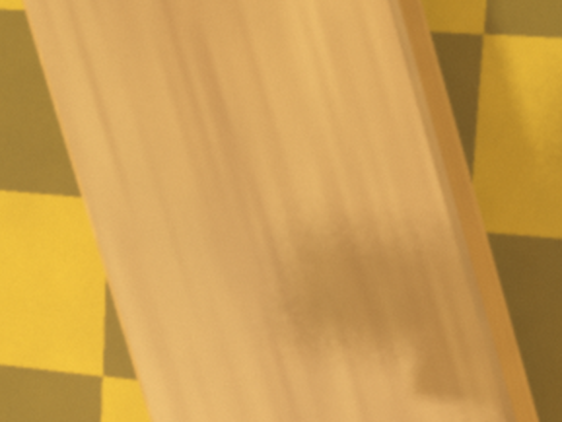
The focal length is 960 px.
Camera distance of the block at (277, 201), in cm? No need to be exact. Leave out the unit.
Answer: 15
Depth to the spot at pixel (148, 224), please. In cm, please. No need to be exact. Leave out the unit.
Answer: 16
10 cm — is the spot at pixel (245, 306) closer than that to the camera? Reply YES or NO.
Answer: NO
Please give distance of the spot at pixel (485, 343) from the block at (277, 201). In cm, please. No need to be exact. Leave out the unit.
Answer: 4
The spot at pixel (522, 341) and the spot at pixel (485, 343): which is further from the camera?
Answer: spot at pixel (522, 341)
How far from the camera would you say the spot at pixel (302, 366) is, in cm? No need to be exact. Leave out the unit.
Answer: 15
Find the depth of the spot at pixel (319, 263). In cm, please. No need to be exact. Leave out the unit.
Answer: 15
